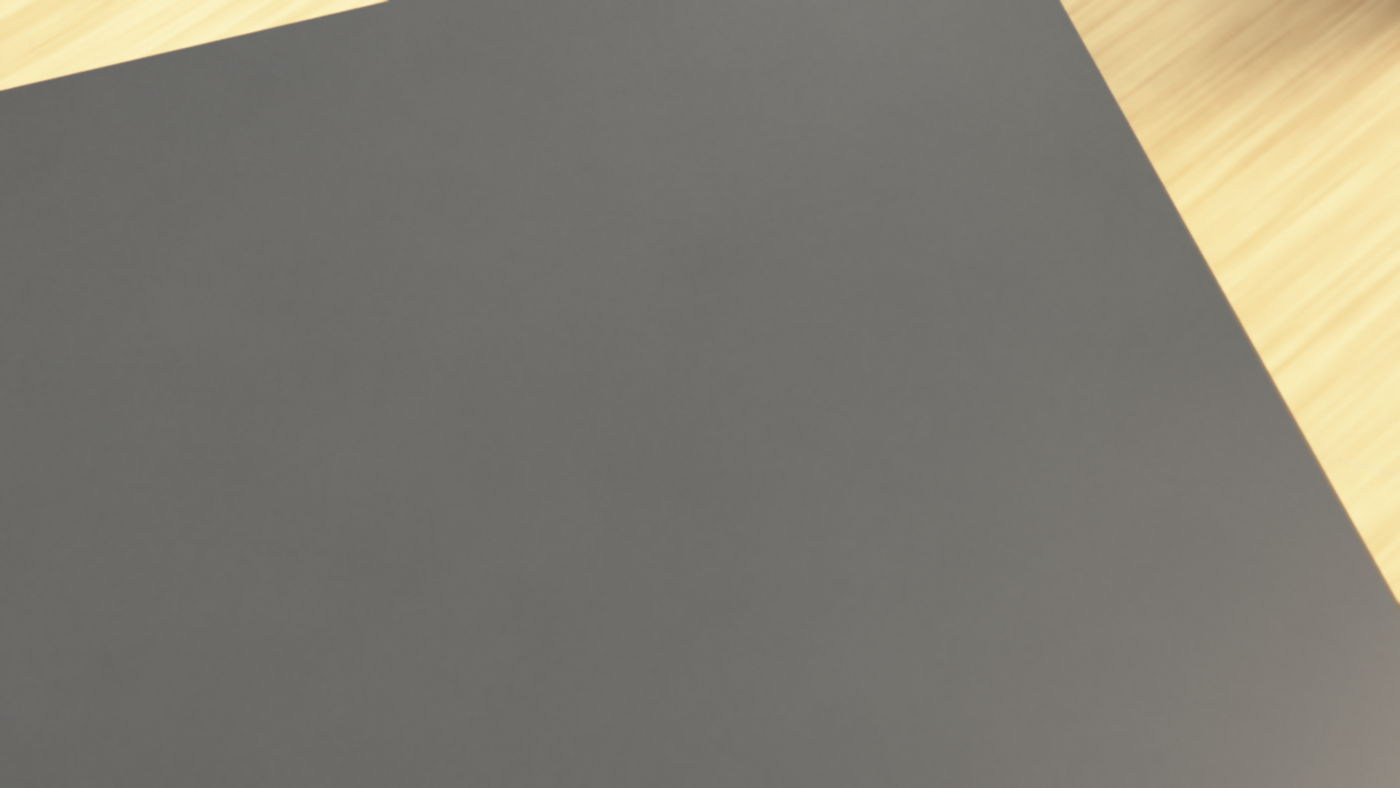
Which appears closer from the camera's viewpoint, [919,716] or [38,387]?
[919,716]

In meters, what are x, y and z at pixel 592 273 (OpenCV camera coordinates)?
(-0.013, -0.014, 0.272)

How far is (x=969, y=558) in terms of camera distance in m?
0.246

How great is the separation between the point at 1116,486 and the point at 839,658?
0.037 meters

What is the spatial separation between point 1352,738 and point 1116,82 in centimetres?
12.9

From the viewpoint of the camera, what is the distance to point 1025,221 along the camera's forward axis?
0.274m

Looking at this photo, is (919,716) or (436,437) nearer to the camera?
(919,716)

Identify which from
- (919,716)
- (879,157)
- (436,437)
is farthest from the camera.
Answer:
(879,157)

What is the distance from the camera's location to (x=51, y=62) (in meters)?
0.343

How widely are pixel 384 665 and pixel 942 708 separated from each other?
58mm

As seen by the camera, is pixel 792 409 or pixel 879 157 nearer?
pixel 792 409

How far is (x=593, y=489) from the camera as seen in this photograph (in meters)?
0.253

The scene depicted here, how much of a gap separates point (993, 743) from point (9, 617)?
10.5 cm

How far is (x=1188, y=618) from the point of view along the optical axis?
9.47 inches

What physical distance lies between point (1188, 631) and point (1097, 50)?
12.3 cm

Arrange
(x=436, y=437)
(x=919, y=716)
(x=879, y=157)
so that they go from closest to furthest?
(x=919, y=716) → (x=436, y=437) → (x=879, y=157)

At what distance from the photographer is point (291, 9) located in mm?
348

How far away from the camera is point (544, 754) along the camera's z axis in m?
0.234

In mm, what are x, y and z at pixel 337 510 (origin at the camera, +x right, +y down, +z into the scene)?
(-40, 13, 253)

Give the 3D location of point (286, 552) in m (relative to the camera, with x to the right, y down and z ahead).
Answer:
(-0.045, 0.017, 0.250)

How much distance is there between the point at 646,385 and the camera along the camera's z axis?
261 mm

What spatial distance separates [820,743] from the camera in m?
0.234

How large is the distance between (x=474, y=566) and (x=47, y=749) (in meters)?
0.048
